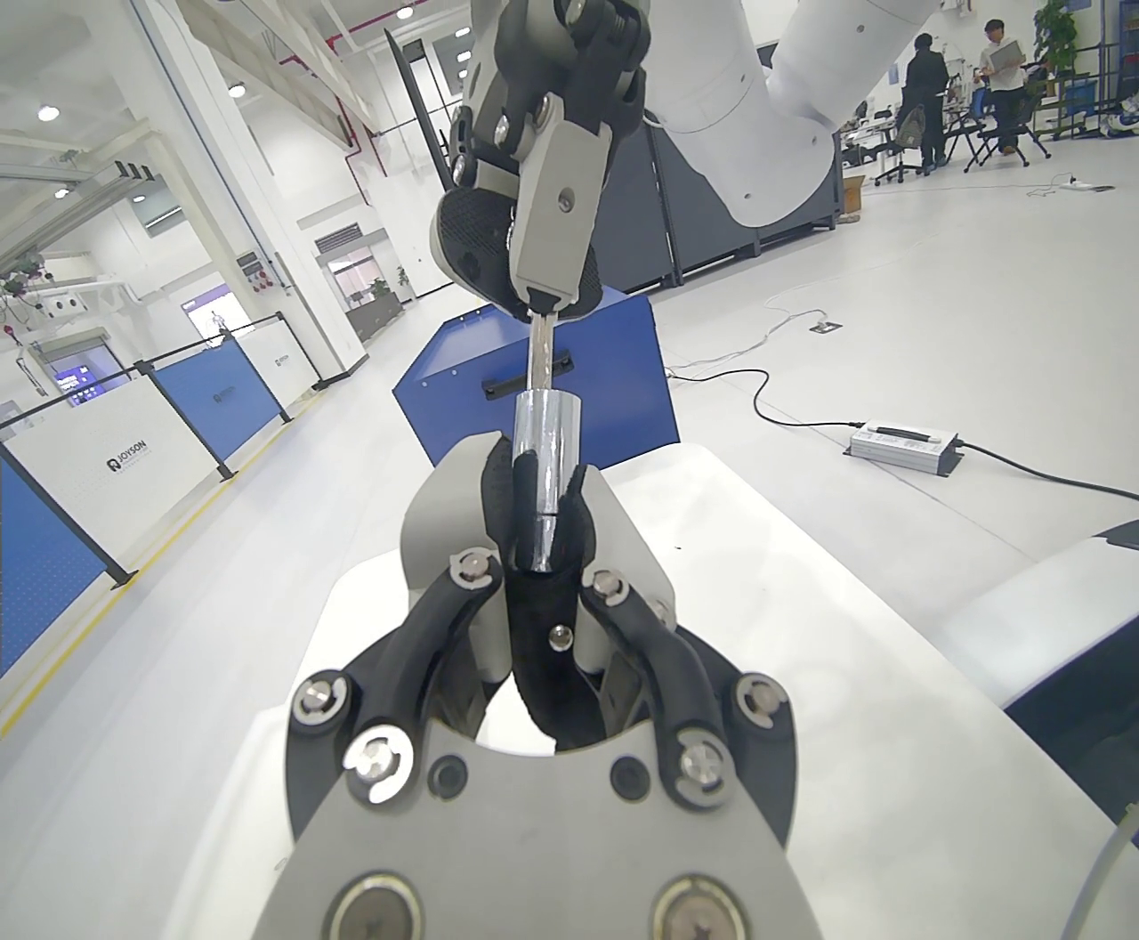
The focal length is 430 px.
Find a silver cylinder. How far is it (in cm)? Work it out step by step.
Position in the image: (547, 416)
Endpoints: (542, 571), (548, 388)
Span in the image = sqrt((548 - 542)**2 + (571 - 388)**2) = 183 px
Real span ~ 5.0 cm
Depth = focal length * real span / span in the image = 430 * 5.0 / 183 = 11.7 cm
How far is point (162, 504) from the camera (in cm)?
317.0
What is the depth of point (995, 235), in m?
2.496
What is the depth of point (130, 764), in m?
1.275
